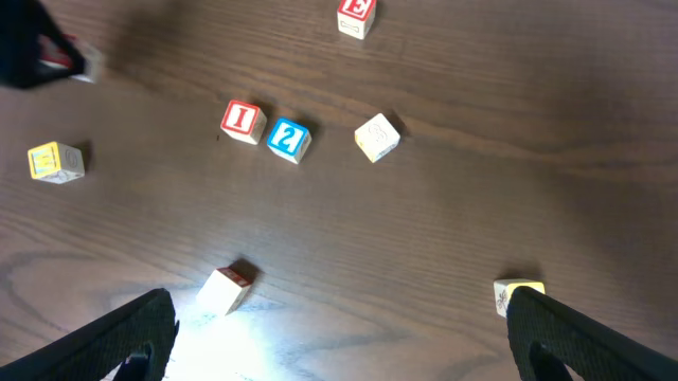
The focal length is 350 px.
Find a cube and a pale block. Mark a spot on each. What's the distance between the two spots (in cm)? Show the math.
Cube: pixel (377, 137), depth ≈ 31.2 cm
Pale block: pixel (358, 25), depth ≈ 34.0 cm
Gap in the image plane ≈ 11.6 cm
Depth gap = 34.0 - 31.2 = 2.8 cm
Straight-line distance = sqrt(gap in the image plane^2 + depth gap^2) = sqrt(11.6^2 + 2.8^2) = 11.9 cm
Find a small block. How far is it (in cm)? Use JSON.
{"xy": [502, 289], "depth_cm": 29.2}
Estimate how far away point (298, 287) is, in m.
0.32
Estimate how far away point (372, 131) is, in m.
0.31
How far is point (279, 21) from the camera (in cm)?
37.1
